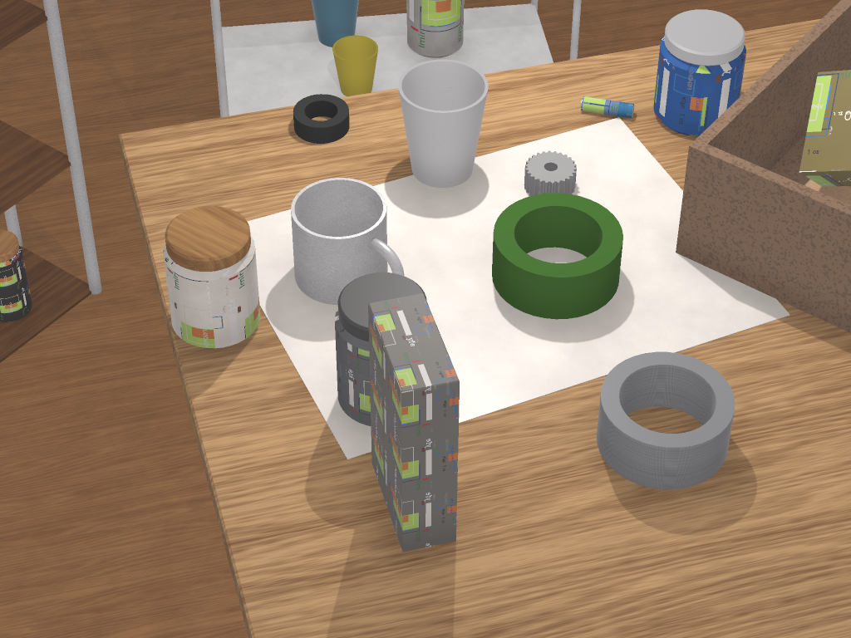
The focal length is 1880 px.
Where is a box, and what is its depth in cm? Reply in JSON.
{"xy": [414, 421], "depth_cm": 132.7}
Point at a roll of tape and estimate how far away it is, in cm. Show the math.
Position in the image: (655, 449)
Opposite edges: (599, 411), (730, 430)
Apparent span = √((730 − 599)² + (430 − 411)²) = 132 px
Actual span ≈ 10.1 cm
Depth = focal length × actual span / apparent span = 1880 × 10.1 / 132 = 143.8 cm
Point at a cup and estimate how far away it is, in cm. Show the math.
Position in the image: (442, 132)
Opposite edges: (438, 60), (459, 183)
Apparent span = √((459 − 438)² + (183 − 60)²) = 125 px
Actual span ≈ 11.5 cm
Depth = focal length × actual span / apparent span = 1880 × 11.5 / 125 = 173.0 cm
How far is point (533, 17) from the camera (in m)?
3.043
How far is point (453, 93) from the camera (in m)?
1.739
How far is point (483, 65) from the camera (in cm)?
294.7
